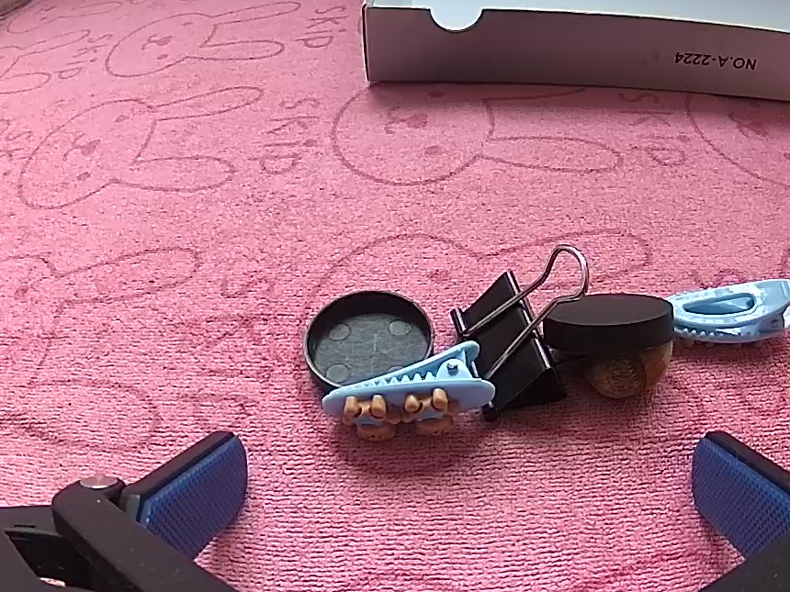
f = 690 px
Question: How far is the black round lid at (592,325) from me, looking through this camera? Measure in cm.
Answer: About 15.9 cm

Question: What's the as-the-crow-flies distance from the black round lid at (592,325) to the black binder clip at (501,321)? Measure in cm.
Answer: About 2.4 cm

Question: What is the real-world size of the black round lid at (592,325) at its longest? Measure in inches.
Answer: About 1.2 in

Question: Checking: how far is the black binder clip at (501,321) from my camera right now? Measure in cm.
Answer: About 16.9 cm

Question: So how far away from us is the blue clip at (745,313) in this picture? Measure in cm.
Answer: About 17.5 cm

